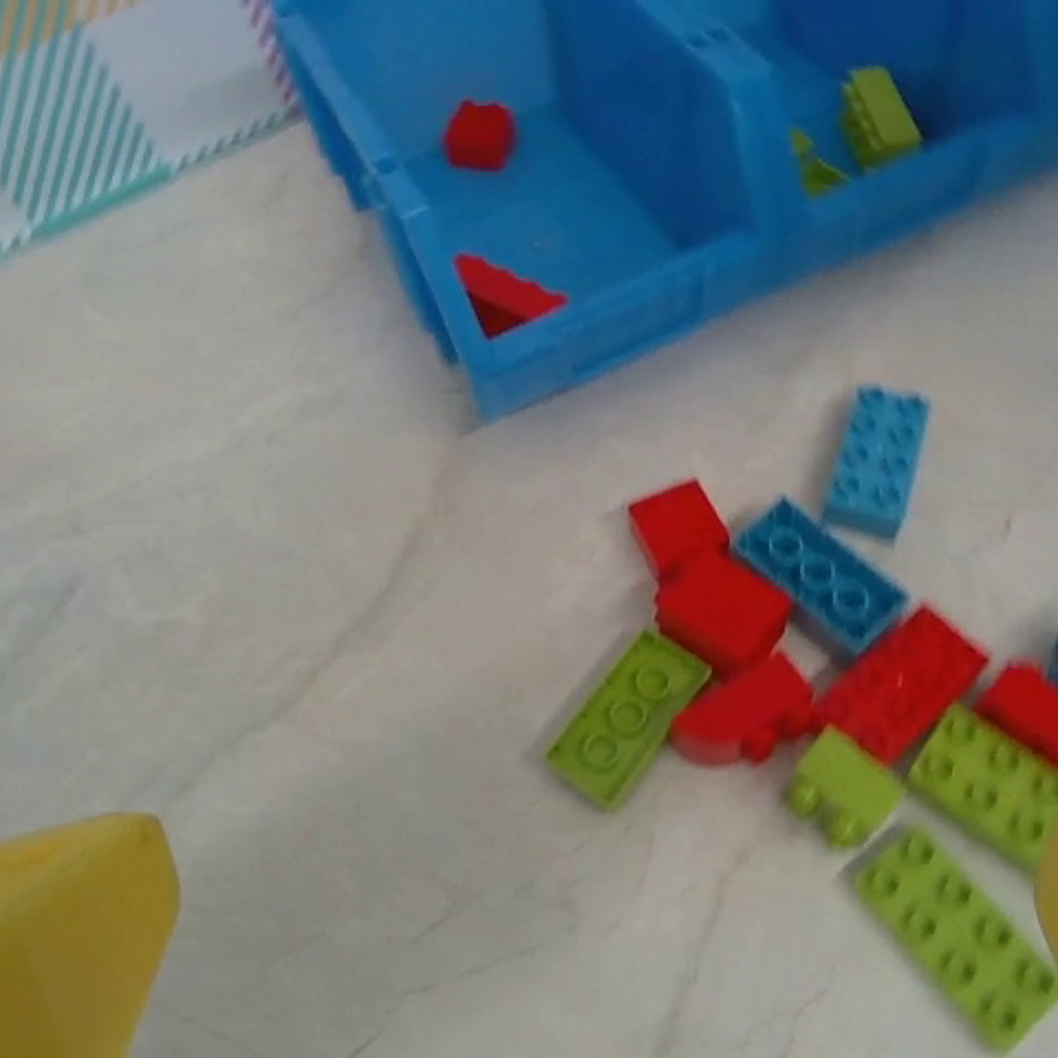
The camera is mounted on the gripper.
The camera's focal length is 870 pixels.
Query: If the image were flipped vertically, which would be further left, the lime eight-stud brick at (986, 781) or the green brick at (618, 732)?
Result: The green brick.
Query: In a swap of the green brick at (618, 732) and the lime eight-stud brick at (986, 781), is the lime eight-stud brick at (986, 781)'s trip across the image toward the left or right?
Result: Left.
